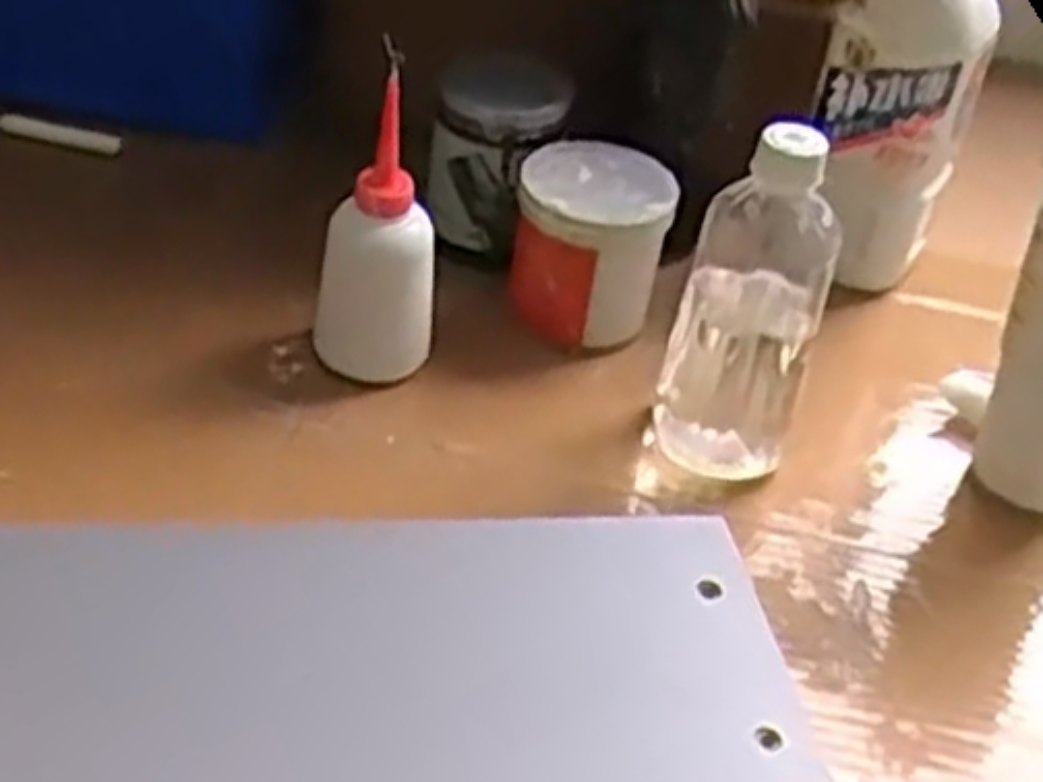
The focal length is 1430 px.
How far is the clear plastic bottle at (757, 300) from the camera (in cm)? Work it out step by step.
Edge pixels: (803, 123), (702, 476)
Real size ≈ 17.7 cm
Size in the image = √((803 − 702)² + (476 − 123)²) = 367 px
Distance = focal length × real size / size in the image = 1430 × 17.7 / 367 = 69.0 cm
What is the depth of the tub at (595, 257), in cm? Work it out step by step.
Edge pixels: (594, 141), (594, 350)
Real size ≈ 11.6 cm
Size in the image = 350 − 141 = 209 px
Distance = focal length × real size / size in the image = 1430 × 11.6 / 209 = 79.4 cm
